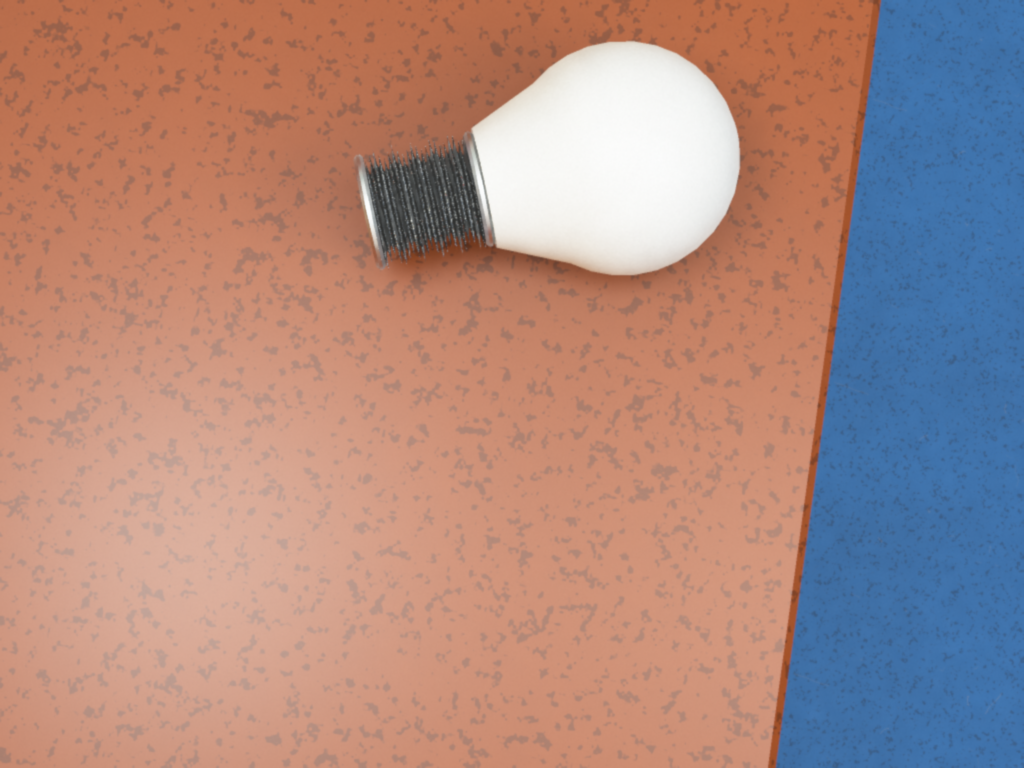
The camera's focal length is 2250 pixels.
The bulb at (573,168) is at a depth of forty-six centimetres.
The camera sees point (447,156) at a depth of forty-seven centimetres.
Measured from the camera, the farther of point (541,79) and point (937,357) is point (937,357).
